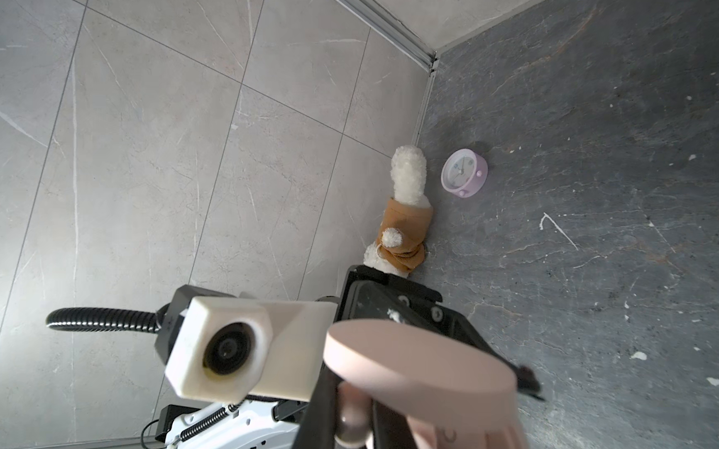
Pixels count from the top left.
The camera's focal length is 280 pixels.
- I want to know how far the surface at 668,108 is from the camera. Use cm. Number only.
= 34.7
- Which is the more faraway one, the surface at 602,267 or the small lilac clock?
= small lilac clock
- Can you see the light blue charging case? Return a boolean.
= False
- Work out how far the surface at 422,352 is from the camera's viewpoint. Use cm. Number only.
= 7.7
